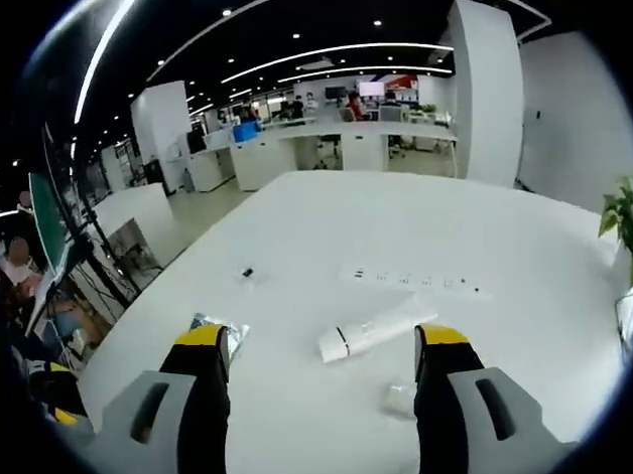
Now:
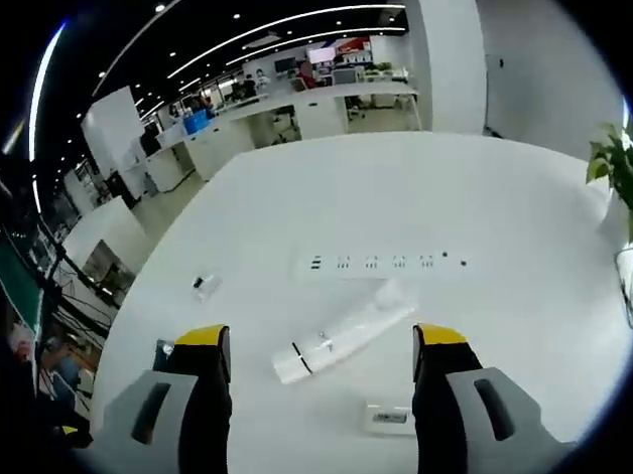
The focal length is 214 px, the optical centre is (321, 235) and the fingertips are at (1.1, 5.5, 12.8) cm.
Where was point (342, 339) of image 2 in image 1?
[375, 331]
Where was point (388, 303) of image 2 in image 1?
[413, 310]
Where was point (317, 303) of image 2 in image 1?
[357, 302]
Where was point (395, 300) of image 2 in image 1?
[419, 308]
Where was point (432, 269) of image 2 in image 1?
[452, 290]
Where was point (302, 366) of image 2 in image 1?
[343, 348]
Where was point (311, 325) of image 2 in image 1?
[349, 318]
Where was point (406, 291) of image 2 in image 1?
[429, 303]
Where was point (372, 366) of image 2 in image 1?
[398, 355]
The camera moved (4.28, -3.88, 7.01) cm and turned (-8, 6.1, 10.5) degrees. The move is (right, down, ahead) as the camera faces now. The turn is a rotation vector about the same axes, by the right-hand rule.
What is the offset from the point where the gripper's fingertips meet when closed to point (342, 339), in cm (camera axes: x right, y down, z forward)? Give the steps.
Match in image 1: (375, 331)
Lens distortion: small
With the camera's turn undone = (375, 331) rotated by (8, -6.1, -10.5) degrees = (362, 287)
Parallax in y = 287 − 339 = -52 px
Pixels from centre = 287 − 235 = 52 px
Depth = (focal length × move down − pixels from centre × move ahead) ÷ parallax = (214 × (-3.88) − 52 × 7.01) ÷ (-52) = (-830.32 − 364.52) ÷ (-52) = -1194.84 ÷ (-52) = 23.0 cm
Right of the camera ≈ 2.5 cm
Down from the camera ≈ 12.3 cm
Offset = (right, down, depth) − fingertips = (2.5, 12.3, 23.0) − (1.1, 5.5, 12.8) = (1.4, 6.8, 10.2) cm
If I closed now, would that point be between the fingertips? no
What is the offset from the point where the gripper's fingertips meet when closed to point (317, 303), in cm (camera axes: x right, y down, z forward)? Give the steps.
Match in image 1: (357, 302)
Lens distortion: small
With the camera's turn undone = (357, 302) rotated by (8, -6.1, -10.5) degrees = (342, 265)
Parallax in y = 265 − 303 = -38 px
Pixels from centre = 265 − 235 = 30 px
Depth = (focal length × move down − pixels from centre × move ahead) ÷ parallax = (214 × (-3.88) − 30 × 7.01) ÷ (-38) = (-830.32 − 210.3) ÷ (-38) = -1040.62 ÷ (-38) = 27.4 cm
Right of the camera ≈ -0.5 cm
Down from the camera ≈ 9.1 cm
Offset = (right, down, depth) − fingertips = (-0.5, 9.1, 27.4) − (1.1, 5.5, 12.8) = (-1.6, 3.6, 14.6) cm
If I closed now, would that point be between the fingertips? no
